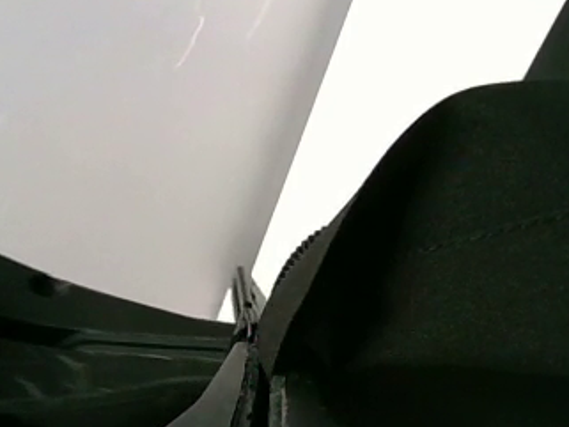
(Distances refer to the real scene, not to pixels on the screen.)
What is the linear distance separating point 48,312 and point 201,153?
606 mm

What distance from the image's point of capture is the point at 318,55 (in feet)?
2.531

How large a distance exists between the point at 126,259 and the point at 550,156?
27.32 inches

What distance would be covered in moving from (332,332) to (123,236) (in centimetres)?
66.5

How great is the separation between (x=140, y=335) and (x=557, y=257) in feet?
0.337

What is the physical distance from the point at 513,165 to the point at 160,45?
24.48 inches

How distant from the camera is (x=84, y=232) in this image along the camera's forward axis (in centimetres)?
76.6

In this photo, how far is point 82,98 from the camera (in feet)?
2.348

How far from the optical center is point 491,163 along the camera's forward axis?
0.146 m

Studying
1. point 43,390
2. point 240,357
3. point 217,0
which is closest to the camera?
point 240,357

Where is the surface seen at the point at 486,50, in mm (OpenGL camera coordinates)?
(146, 117, -509)

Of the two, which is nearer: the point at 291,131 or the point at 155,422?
the point at 155,422

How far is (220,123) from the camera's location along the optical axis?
0.770 metres

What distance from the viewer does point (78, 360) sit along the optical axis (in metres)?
0.170

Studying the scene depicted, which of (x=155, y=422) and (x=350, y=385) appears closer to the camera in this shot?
(x=350, y=385)

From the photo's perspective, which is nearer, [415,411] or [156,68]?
[415,411]

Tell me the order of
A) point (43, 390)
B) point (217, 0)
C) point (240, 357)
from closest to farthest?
point (240, 357), point (43, 390), point (217, 0)

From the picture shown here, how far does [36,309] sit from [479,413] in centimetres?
11.2

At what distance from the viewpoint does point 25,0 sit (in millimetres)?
668

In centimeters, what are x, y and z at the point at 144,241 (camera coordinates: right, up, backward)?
(-15.8, -3.3, -79.3)

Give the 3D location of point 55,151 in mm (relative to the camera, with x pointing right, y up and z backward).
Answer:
(-234, 62, -726)

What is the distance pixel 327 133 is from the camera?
2.313ft

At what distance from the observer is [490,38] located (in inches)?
19.99
